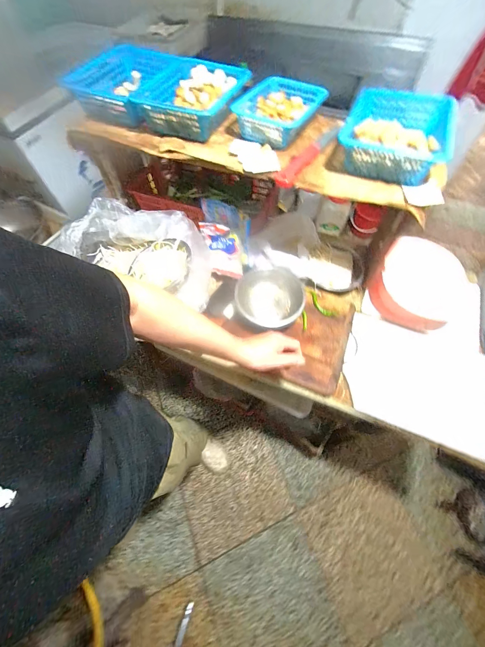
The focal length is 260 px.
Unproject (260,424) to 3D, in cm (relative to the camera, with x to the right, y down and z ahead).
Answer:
(8.6, 49.1, 127.5)

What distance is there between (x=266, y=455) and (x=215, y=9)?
2.317 meters

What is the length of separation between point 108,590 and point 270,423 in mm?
900

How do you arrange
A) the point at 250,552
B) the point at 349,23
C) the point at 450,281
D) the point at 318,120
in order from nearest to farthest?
the point at 318,120 → the point at 450,281 → the point at 250,552 → the point at 349,23

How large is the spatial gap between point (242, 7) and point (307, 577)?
2.701 m

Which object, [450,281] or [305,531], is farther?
[305,531]

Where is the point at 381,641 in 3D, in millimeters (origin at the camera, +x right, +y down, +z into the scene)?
(528, 1202, 995)

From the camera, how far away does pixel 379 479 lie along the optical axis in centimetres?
121.6

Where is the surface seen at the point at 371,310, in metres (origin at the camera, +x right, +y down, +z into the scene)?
(0.381, -0.037, 0.777)

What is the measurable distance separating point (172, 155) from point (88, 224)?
0.382 meters

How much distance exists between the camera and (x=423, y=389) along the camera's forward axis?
26.96 inches

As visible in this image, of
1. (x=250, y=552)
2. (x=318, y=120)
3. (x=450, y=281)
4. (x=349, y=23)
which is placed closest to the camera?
(x=318, y=120)

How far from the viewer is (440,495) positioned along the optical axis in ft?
3.901

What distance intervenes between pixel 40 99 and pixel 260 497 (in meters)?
1.974

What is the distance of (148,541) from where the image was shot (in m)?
1.100

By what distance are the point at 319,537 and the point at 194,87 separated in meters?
1.621

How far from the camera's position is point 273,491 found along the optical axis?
1.171 metres

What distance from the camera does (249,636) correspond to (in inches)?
37.82

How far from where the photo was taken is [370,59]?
1376 millimetres

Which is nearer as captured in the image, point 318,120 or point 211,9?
point 318,120

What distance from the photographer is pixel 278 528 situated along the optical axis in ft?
3.647

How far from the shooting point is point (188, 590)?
101.9 centimetres

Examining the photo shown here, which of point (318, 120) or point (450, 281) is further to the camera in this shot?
point (450, 281)
